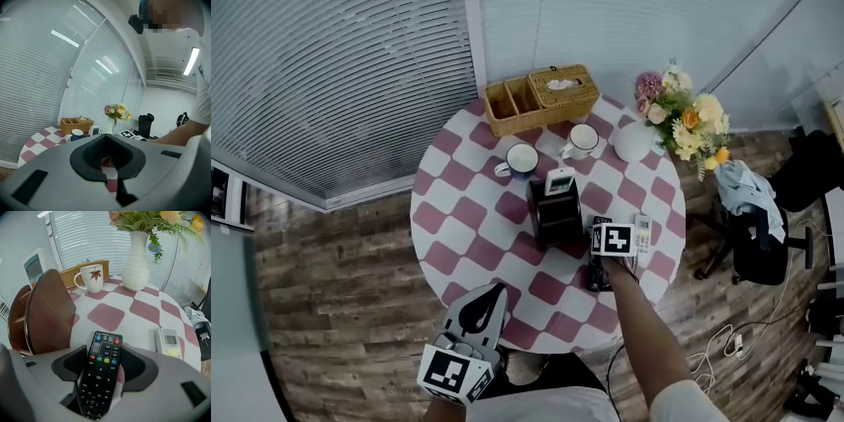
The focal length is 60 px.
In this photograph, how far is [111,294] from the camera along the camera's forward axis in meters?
0.21

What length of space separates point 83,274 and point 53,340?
0.19m

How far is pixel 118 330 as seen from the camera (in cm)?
12.8

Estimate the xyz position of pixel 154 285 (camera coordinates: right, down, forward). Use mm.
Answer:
(248, -154, 252)

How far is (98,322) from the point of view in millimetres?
144

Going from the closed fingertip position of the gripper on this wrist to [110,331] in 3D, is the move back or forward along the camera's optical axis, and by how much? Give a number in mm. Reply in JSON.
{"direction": "forward", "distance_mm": 22}

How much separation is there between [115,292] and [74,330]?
0.609ft

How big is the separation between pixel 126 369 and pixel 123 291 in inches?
9.15

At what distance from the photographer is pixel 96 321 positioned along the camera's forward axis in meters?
0.15

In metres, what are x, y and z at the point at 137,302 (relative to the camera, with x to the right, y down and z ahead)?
(0.099, -0.044, 0.179)

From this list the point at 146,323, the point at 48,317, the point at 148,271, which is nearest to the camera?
the point at 48,317

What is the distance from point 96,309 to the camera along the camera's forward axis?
0.563 feet

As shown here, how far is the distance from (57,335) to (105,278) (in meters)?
0.34

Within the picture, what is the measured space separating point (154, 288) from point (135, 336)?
0.883ft

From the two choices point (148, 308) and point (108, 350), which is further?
point (148, 308)

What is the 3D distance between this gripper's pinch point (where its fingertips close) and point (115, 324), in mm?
58

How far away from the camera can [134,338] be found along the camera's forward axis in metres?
0.11

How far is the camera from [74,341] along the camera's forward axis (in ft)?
0.39

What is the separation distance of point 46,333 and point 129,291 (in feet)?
0.86

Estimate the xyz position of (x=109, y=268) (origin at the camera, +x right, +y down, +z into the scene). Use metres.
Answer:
(0.032, -0.351, 0.393)

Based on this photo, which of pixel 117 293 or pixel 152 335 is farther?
pixel 117 293

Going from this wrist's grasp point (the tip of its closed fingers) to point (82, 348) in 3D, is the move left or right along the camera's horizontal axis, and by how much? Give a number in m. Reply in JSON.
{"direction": "left", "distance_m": 0.021}

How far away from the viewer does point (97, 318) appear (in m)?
0.15

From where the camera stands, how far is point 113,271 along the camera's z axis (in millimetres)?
411

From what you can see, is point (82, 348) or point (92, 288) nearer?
point (82, 348)

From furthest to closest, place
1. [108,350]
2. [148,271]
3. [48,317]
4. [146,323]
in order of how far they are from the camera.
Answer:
[148,271]
[146,323]
[108,350]
[48,317]

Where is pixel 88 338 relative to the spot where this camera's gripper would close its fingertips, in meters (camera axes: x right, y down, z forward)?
(-0.022, -0.006, 0.015)
